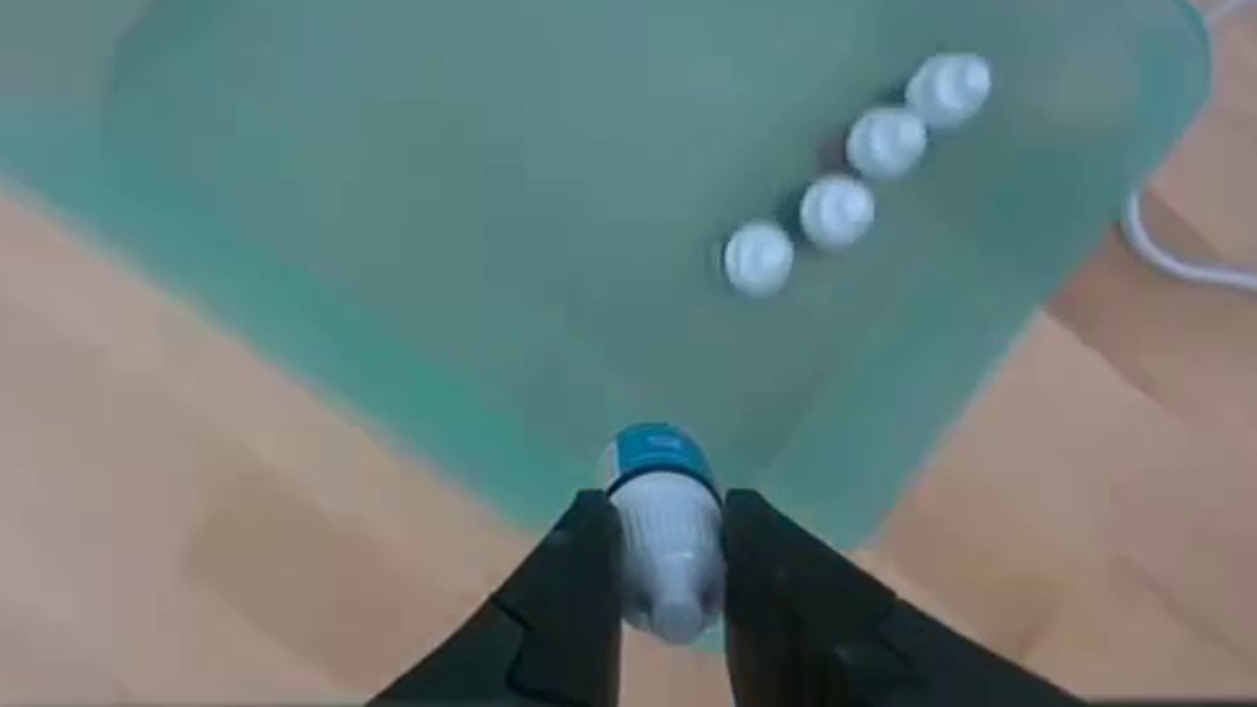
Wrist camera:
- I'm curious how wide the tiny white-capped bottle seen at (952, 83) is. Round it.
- 2 centimeters
